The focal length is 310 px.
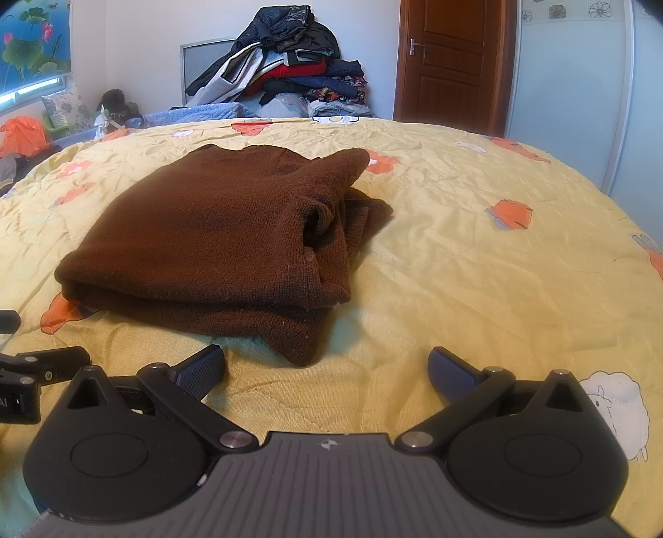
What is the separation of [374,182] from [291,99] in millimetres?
1780

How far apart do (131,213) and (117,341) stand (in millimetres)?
94

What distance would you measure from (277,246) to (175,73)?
284.6 centimetres

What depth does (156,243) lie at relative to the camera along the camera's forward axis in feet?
0.540

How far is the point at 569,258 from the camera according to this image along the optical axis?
22.1 cm

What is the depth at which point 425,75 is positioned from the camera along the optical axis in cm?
195.7

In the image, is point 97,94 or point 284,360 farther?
point 97,94

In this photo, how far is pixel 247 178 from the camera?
0.792ft

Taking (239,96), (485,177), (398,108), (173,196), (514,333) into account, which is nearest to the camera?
(514,333)

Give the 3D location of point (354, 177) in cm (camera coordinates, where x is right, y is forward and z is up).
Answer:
(2.0, 22.6, 7.6)

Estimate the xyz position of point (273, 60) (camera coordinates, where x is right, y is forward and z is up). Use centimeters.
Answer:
(-34.4, 156.9, 136.3)

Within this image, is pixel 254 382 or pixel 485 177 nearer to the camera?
pixel 254 382

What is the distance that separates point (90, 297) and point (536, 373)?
277 mm

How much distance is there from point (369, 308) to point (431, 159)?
0.332 meters

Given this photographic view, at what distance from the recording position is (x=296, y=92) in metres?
1.755

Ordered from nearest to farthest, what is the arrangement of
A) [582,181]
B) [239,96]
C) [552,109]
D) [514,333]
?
[514,333], [582,181], [552,109], [239,96]

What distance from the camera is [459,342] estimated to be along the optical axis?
156 mm

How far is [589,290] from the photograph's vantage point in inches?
7.34

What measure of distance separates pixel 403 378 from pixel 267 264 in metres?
0.086

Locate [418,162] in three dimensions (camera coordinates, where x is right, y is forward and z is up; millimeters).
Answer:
(127, 402, 163)

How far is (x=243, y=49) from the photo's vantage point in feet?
4.772

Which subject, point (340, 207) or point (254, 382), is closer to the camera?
point (254, 382)

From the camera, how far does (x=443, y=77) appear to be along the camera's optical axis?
1949mm
